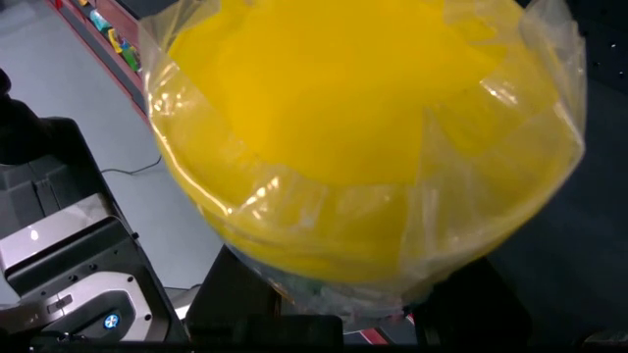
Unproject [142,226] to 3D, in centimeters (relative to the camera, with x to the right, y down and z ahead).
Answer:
(-71.7, 20.2, 137.8)

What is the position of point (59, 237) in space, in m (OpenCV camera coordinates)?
(-0.351, 0.082, 0.451)

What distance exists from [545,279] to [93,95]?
210.4 centimetres

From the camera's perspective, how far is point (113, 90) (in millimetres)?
1751

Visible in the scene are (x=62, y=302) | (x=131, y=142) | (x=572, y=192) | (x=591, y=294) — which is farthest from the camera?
(x=131, y=142)

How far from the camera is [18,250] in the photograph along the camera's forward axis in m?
0.44

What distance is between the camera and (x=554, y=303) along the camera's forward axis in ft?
0.76

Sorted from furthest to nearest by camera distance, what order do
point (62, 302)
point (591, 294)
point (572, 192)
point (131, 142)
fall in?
point (131, 142), point (62, 302), point (572, 192), point (591, 294)

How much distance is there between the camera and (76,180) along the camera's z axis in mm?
507

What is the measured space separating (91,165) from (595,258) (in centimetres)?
64.8

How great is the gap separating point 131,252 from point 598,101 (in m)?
0.61

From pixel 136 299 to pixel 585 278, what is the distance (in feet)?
1.56

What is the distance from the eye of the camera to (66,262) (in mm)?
446

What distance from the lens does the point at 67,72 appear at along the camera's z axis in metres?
1.87

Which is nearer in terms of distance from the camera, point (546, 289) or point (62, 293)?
point (546, 289)

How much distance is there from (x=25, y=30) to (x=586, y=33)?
2901 mm

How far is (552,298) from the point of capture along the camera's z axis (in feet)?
0.77

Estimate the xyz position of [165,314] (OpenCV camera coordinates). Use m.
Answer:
(-0.190, 0.177, 0.422)

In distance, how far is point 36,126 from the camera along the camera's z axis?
506 mm

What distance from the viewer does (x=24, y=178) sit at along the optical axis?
500 mm

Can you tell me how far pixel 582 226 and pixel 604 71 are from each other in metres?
0.19

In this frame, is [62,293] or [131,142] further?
[131,142]
